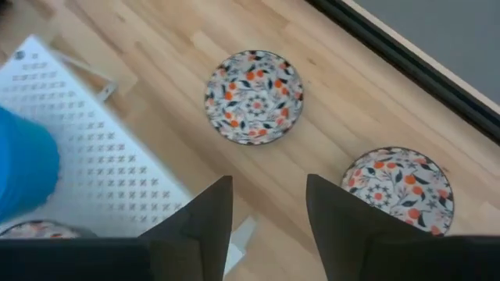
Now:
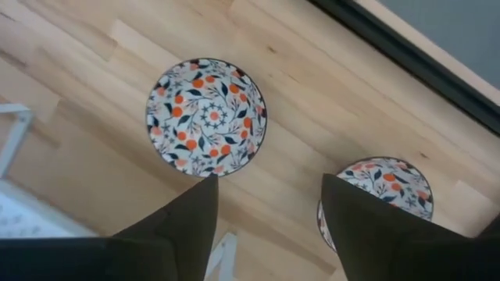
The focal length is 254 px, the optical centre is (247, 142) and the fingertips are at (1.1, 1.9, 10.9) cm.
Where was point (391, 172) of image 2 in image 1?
[412, 173]
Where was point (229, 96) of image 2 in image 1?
[272, 90]
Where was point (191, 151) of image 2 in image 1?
[234, 128]
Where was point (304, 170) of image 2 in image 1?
[328, 167]
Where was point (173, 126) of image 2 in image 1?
[223, 105]
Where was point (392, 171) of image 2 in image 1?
[412, 171]
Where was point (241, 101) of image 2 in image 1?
[282, 94]
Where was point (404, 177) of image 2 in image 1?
[424, 177]
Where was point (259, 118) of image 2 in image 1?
[296, 102]
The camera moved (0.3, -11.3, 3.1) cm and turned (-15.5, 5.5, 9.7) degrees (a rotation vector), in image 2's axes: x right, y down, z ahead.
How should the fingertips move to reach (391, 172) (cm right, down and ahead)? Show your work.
Match in image 1: (412, 173)
Lens distortion: small
With the camera's turn undone = (412, 173) rotated by (15.5, -5.5, -9.7) degrees = (379, 79)
Disparity in y = 79 - 172 = -93 px
Pixels from centre = 79 - 142 = -63 px
Depth = (focal length × move down - pixels from centre × move ahead) / disparity = (254 × (-11.3) - (-63) × 3.1) / (-93) = (-2870.2 - (-195.3)) / (-93) = -2674.9 / (-93) = 28.8 cm
Right of the camera ≈ 16.5 cm
Down from the camera ≈ 3.5 cm
Offset = (right, down, depth) - fingertips = (16.5, 3.5, 28.8) - (1.1, 1.9, 10.9) = (15.4, 1.6, 17.9) cm
Between the fingers? no
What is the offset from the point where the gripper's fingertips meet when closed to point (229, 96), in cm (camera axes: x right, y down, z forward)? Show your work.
Match in image 1: (272, 90)
Lens distortion: small
With the camera's turn undone = (272, 90) rotated by (15.5, -5.5, -9.7) degrees = (233, 11)
Disparity in y = 11 - 96 = -85 px
Pixels from centre = 11 - 142 = -131 px
Depth = (focal length × move down - pixels from centre × move ahead) / disparity = (254 × (-11.3) - (-131) × 3.1) / (-85) = (-2870.2 - (-406.1)) / (-85) = -2464.1 / (-85) = 29.0 cm
Right of the camera = (x - centre x) × depth / focal length = (229 - 247) × 29.0 / 254 = -2.1 cm
Down from the camera = (y - centre y) × depth / focal length = (96 - 142) × 29.0 / 254 = -5.3 cm
Offset = (right, down, depth) - fingertips = (-2.1, -5.3, 29.0) - (1.1, 1.9, 10.9) = (-3.2, -7.2, 18.1) cm
Between the fingers? no
